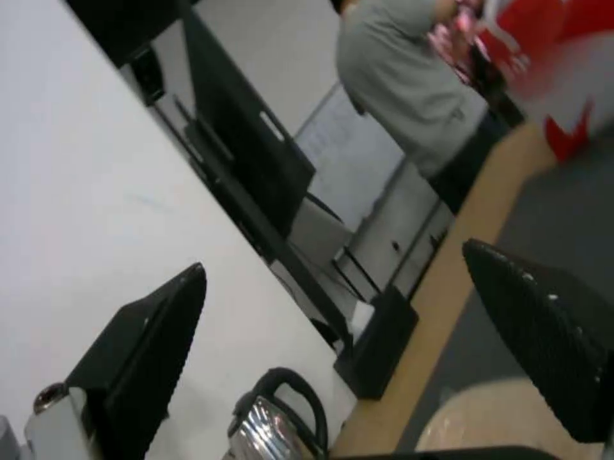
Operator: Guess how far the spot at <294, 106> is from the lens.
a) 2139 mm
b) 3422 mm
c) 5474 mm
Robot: b
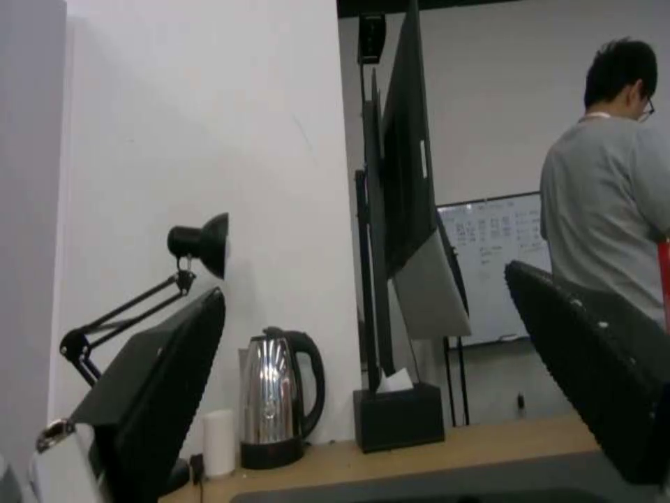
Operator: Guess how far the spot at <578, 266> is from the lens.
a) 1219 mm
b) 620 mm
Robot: a
